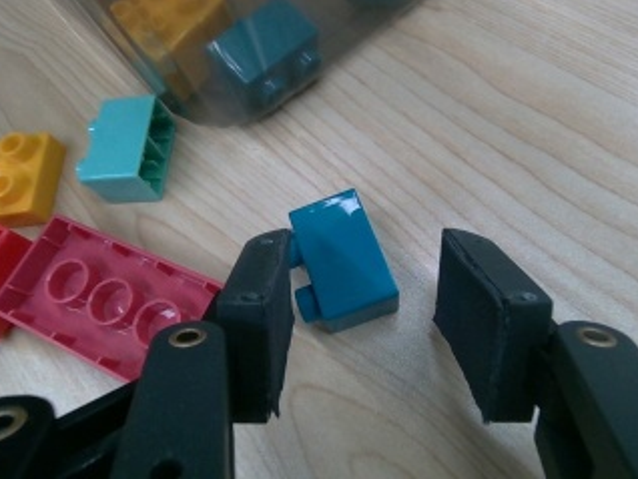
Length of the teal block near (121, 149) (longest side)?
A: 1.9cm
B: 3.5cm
B: 3.5cm
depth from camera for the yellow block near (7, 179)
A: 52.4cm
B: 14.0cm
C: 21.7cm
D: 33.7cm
B: 14.0cm
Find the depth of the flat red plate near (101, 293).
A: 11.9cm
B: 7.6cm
A: 11.9cm
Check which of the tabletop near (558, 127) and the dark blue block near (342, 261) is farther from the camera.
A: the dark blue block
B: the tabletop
B: the tabletop
